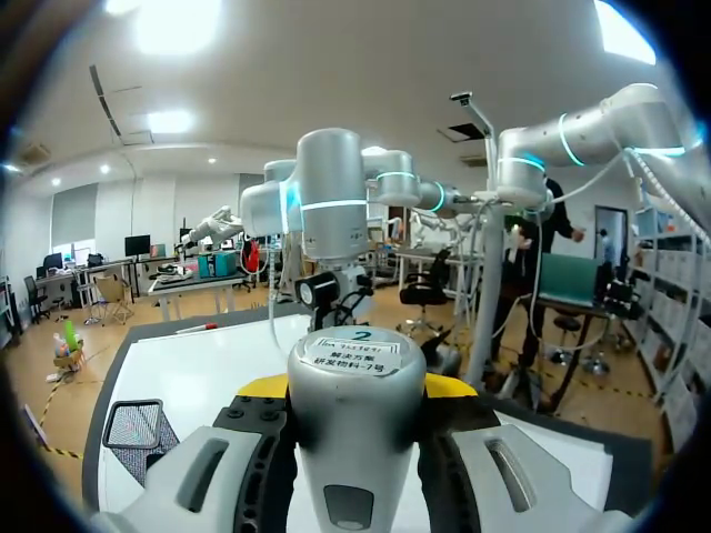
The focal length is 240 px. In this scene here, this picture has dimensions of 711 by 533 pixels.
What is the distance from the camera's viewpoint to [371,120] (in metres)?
2.719

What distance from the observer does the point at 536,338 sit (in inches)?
56.07

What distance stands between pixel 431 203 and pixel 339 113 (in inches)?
101.19

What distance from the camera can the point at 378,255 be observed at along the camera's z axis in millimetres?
4652

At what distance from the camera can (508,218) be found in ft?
2.889

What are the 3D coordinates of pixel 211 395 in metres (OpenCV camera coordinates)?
(-0.264, 0.213, 0.313)

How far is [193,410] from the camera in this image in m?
0.263

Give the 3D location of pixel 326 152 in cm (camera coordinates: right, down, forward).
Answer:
(-4.7, -16.4, 28.1)

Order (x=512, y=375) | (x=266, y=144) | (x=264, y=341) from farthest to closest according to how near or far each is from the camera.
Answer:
(x=266, y=144) → (x=512, y=375) → (x=264, y=341)

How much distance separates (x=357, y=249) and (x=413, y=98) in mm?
2702

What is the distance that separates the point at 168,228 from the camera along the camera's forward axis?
139.37 inches

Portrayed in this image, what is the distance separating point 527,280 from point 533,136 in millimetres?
833

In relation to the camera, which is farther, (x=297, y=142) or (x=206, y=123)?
(x=297, y=142)

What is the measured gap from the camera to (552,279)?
986 millimetres

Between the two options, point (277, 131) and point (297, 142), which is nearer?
point (277, 131)

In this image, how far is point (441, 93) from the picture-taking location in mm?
1879

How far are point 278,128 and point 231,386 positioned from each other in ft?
11.726
